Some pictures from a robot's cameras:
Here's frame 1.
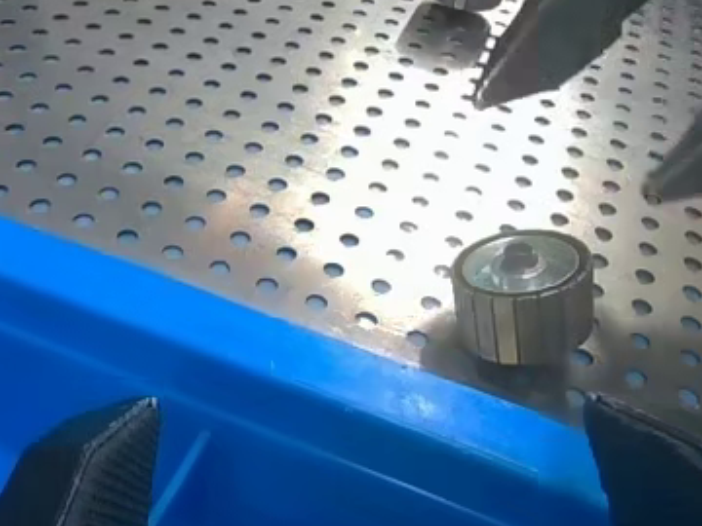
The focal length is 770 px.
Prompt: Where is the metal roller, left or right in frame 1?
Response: Right.

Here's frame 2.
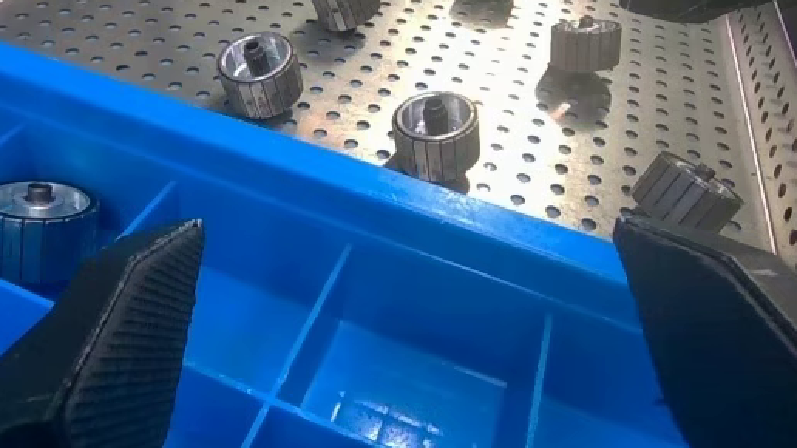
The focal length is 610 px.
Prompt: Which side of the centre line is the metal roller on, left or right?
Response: Left.

